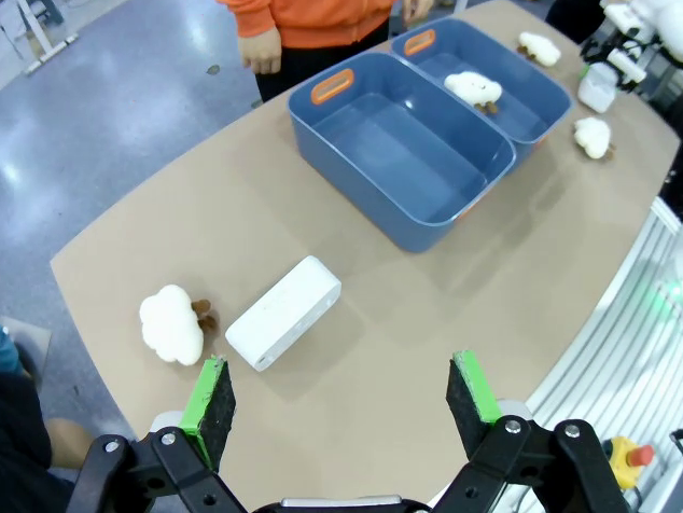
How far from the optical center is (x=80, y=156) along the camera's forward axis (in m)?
1.693

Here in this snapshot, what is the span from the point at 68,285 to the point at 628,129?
1085mm

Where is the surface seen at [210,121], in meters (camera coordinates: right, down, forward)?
(-0.643, -0.666, 1.774)

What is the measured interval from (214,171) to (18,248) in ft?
5.518

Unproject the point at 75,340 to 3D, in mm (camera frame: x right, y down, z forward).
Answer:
(-1078, 336, 1307)

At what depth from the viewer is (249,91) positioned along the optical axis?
6.107ft

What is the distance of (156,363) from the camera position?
0.445 meters

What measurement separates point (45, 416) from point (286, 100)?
5.019 ft

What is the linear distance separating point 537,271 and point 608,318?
0.966 feet

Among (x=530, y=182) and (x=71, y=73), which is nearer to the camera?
(x=530, y=182)

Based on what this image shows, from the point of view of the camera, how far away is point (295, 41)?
709 millimetres

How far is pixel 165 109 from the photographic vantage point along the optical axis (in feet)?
5.952

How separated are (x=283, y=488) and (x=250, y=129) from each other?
1.701ft

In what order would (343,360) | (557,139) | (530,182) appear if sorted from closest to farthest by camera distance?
(343,360)
(530,182)
(557,139)

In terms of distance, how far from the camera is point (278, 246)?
51.5 cm

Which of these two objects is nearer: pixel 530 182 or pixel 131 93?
pixel 530 182

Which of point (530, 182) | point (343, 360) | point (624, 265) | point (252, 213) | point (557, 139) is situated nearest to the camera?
point (343, 360)

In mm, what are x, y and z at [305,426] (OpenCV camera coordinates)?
(-42, 197, 424)

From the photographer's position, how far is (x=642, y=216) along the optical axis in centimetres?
56.1

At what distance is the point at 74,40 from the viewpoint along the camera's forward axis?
2192 millimetres

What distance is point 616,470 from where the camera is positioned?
0.462 meters

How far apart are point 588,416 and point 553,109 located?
55.2cm

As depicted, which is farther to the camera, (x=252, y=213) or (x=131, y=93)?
(x=131, y=93)
